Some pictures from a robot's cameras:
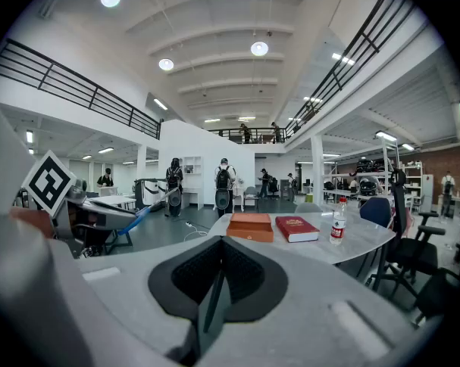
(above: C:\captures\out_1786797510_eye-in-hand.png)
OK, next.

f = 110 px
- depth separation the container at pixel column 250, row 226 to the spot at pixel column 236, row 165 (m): 3.17
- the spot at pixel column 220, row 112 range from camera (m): 5.83
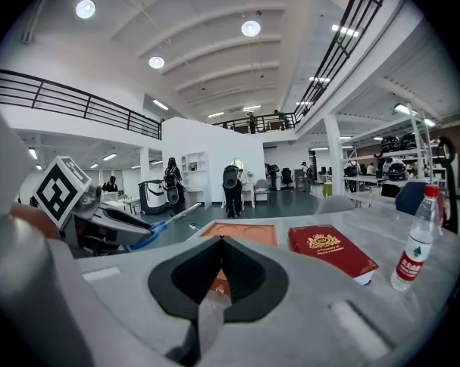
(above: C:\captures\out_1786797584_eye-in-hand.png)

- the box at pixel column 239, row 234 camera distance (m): 0.37
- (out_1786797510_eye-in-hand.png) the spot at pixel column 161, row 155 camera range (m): 4.15
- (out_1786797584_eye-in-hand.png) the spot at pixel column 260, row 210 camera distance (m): 2.86
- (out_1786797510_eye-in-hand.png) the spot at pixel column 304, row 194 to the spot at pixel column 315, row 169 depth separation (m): 2.12
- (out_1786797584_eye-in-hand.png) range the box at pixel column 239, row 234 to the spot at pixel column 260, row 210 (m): 2.66
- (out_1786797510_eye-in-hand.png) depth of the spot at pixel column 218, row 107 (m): 5.62
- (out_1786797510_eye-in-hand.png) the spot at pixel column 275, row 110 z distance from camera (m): 4.95
